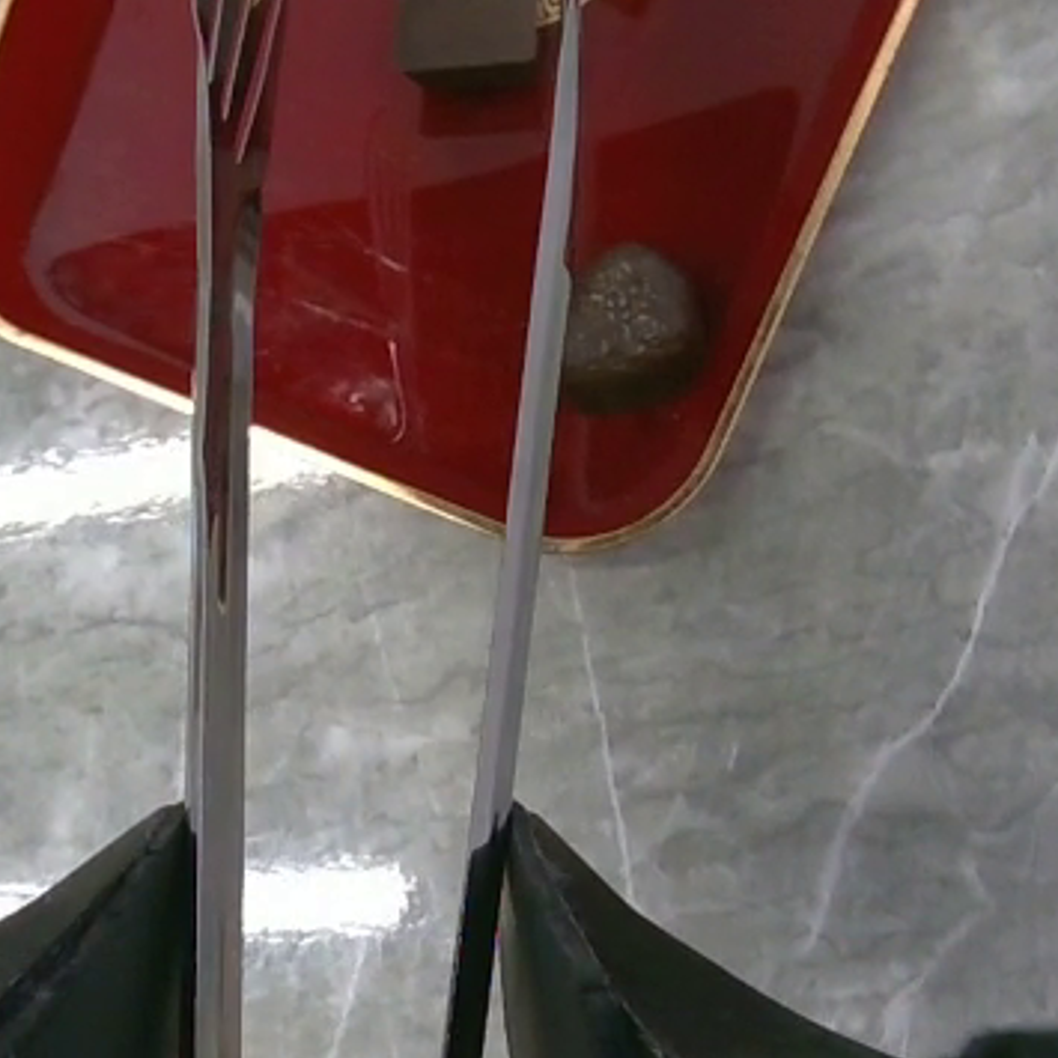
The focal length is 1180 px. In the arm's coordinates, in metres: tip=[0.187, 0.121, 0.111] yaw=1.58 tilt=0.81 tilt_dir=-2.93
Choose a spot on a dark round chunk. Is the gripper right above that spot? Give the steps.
Dark round chunk: at (639, 326)
Going straight down, the gripper lands at: (470, 736)
Error right in the image ≈ 0.035 m
Error up in the image ≈ 0.081 m
Image right, in the arm's axes = (cos(yaw), sin(yaw)) = (cos(1.58), sin(1.58)) = (-0.009, 1.000)
Image up, in the arm's axes = (-sin(yaw), cos(yaw)) = (-1.000, -0.009)
Move = error right × image right + error up × image up = 0.035 × (-0.009, 1.000) + 0.081 × (-1.000, -0.009) = (-0.081, 0.034) m
Target = tip + move = (0.187, 0.121) + (-0.081, 0.034) = (0.106, 0.155) m
Length of the move = √((-0.081)² + 0.034²) = 0.088 m
Lined up (within 0.02 m)? 0.088 ≥ 0.02, so no
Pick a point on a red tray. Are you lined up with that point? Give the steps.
Red tray: at (725, 90)
Going straight down, the gripper lands at: (470, 736)
Error right in the image ≈ 0.051 m
Error up in the image ≈ 0.130 m
Image right, in the arm's axes = (cos(yaw), sin(yaw)) = (cos(1.58), sin(1.58)) = (-0.009, 1.000)
Image up, in the arm's axes = (-sin(yaw), cos(yaw)) = (-1.000, -0.009)
Move = error right × image right + error up × image up = 0.051 × (-0.009, 1.000) + 0.130 × (-1.000, -0.009) = (-0.130, 0.050) m
Target = tip + move = (0.187, 0.121) + (-0.130, 0.050) = (0.057, 0.171) m
Length of the move = √((-0.130)² + 0.050²) = 0.139 m
Lined up (within 0.02 m)? 0.139 ≥ 0.02, so no
